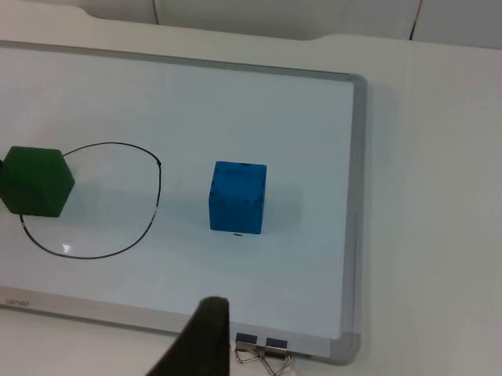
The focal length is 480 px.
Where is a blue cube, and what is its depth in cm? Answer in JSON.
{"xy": [237, 198], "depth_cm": 43.0}
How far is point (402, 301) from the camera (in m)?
0.42
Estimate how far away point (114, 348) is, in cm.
39.8
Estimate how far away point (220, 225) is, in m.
0.46
